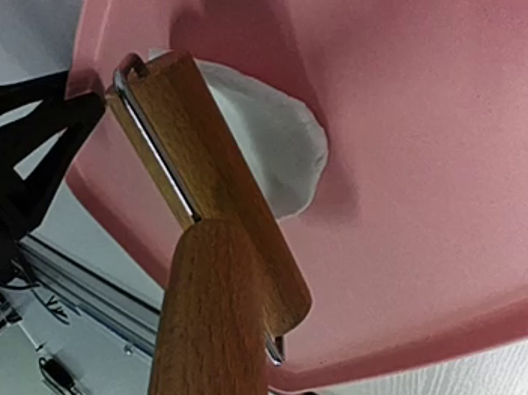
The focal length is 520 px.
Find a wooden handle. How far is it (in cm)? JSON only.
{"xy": [208, 377], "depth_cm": 9.7}
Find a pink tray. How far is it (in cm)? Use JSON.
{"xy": [506, 194], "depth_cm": 14.9}
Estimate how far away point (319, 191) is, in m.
0.209
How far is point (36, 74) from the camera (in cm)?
31.9
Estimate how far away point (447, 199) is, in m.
0.167
